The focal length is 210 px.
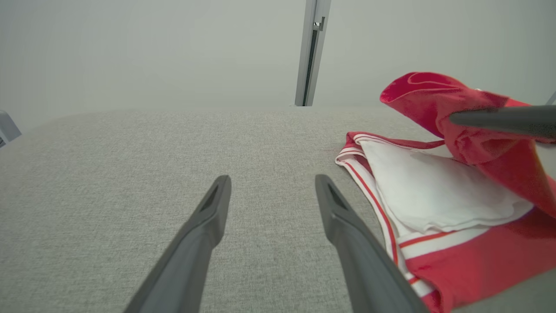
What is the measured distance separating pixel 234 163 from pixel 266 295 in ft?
0.468

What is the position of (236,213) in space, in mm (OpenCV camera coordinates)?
(-37, 42, 190)

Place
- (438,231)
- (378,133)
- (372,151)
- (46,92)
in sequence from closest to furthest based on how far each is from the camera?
(438,231) → (372,151) → (378,133) → (46,92)

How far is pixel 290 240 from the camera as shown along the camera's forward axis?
0.173 metres

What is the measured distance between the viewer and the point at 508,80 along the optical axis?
0.731m

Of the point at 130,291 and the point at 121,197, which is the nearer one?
the point at 130,291

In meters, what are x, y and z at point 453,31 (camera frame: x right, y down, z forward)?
(0.543, -0.417, 0.624)

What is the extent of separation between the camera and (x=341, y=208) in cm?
8.1

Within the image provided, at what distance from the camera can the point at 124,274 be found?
5.78 inches

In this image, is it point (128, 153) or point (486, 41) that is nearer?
point (128, 153)

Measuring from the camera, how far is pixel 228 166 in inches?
9.46

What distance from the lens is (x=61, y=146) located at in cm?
27.0

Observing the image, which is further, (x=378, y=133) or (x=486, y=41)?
(x=486, y=41)

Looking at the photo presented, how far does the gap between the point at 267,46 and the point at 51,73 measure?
659 mm

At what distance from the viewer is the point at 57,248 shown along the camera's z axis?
0.513ft

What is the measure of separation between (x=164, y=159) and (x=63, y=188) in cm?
10.0

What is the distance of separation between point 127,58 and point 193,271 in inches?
30.14

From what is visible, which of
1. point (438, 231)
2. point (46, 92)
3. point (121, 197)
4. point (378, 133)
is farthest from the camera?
point (46, 92)

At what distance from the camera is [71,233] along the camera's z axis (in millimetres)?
167

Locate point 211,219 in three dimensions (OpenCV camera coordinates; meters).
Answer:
(-0.024, 0.019, 0.077)

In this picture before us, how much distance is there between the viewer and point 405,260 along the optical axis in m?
0.154

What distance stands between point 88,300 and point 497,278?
28.9 centimetres

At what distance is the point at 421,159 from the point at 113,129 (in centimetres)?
41.5
